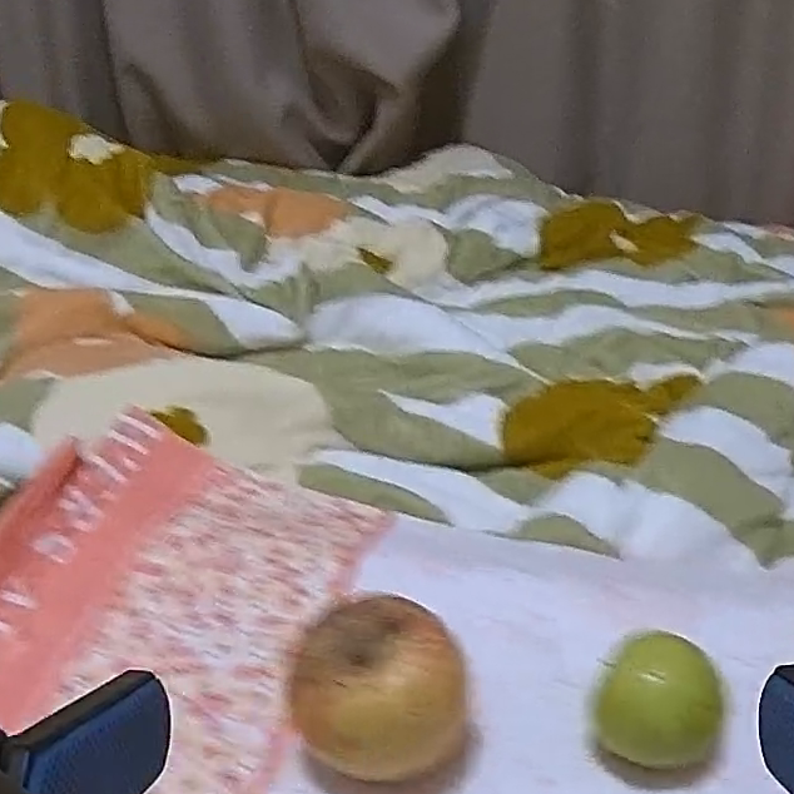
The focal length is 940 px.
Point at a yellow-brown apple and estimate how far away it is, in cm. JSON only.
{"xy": [383, 686], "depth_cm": 33.1}
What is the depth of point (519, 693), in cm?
39.9
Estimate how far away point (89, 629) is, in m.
0.416
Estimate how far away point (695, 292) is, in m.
1.120
